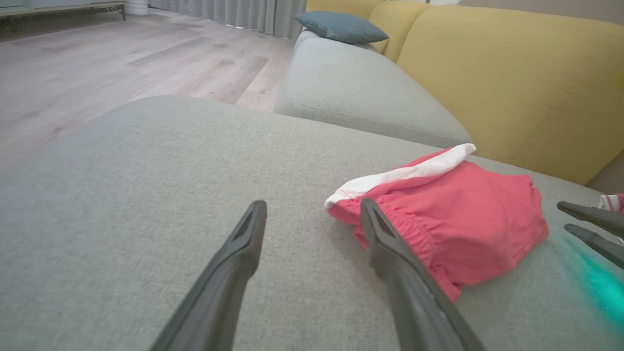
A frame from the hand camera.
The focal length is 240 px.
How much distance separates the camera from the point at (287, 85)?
0.691 m.

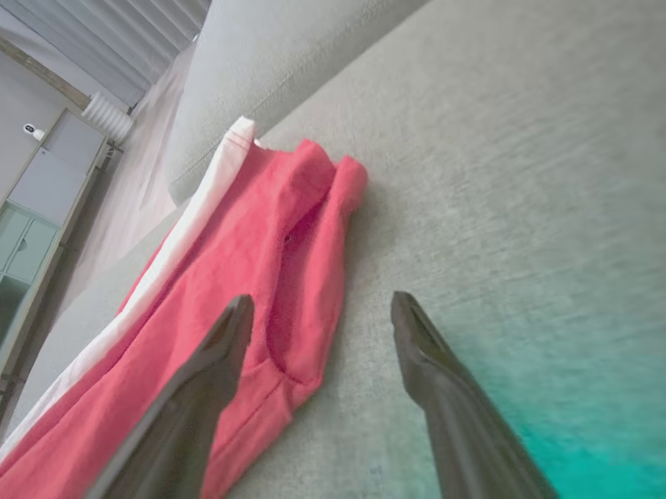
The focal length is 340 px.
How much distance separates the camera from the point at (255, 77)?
0.449 m.

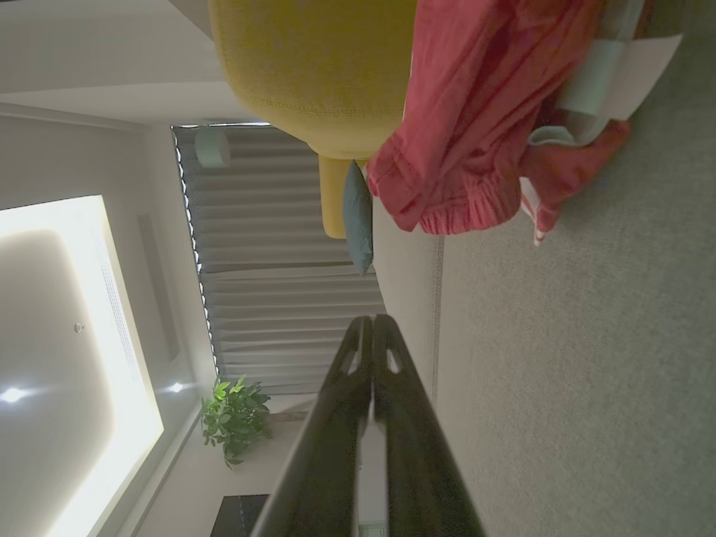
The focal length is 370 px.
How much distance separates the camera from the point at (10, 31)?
1.656 m.

